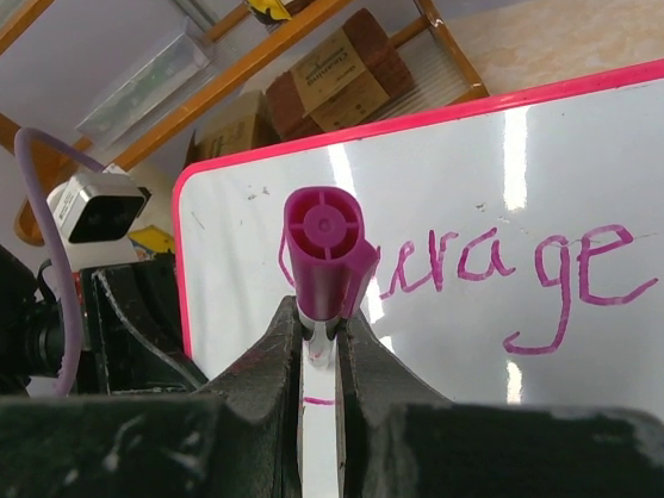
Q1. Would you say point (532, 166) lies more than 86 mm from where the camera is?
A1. Yes

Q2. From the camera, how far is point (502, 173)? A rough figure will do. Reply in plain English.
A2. 169 mm or so.

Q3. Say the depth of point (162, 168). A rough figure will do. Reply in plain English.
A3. Estimated at 540 mm.

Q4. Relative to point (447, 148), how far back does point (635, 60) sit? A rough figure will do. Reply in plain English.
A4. Estimated 189 mm.

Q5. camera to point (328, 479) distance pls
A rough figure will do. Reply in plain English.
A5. 229 mm or so.

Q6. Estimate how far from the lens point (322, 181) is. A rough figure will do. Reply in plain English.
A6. 216 mm from the camera.

